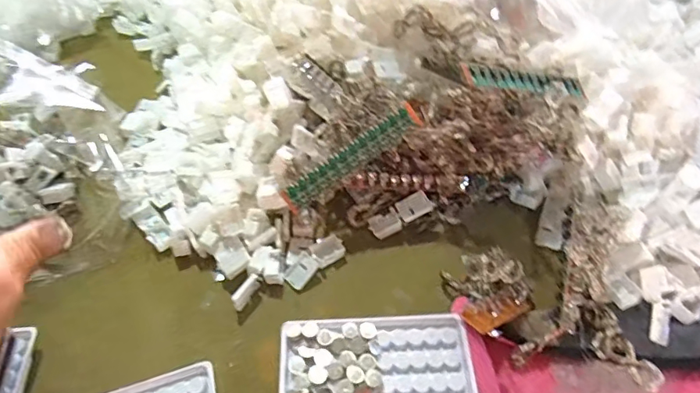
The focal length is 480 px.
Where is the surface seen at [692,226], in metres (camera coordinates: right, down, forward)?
(0.268, 0.024, 0.380)

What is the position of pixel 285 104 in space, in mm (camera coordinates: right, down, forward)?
(-58, -82, 433)

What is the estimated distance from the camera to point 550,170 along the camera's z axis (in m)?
0.444

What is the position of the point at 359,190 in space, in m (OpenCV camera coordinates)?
(0.009, -0.005, 0.437)

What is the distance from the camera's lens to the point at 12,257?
0.253 m

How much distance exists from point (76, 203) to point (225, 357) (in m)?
0.213

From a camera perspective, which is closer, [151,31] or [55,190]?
[55,190]

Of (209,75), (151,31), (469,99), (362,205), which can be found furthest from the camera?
(151,31)

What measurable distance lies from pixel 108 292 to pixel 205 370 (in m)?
0.112

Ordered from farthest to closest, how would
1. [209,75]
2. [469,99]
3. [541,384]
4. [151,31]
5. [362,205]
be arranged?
[151,31] → [209,75] → [362,205] → [469,99] → [541,384]

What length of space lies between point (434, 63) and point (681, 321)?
0.921 ft

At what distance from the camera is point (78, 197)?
1.497 ft

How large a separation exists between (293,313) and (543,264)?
21.2 centimetres

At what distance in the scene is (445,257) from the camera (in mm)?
415

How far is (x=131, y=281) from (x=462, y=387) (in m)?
0.272

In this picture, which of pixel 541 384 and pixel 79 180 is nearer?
pixel 541 384

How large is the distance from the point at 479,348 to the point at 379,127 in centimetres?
18.4

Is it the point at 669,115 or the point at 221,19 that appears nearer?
the point at 669,115

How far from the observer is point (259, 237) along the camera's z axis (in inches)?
15.84

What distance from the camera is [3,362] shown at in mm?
341

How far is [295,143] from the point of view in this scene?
42.0 centimetres

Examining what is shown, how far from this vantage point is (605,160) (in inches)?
16.18

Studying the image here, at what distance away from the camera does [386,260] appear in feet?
1.356
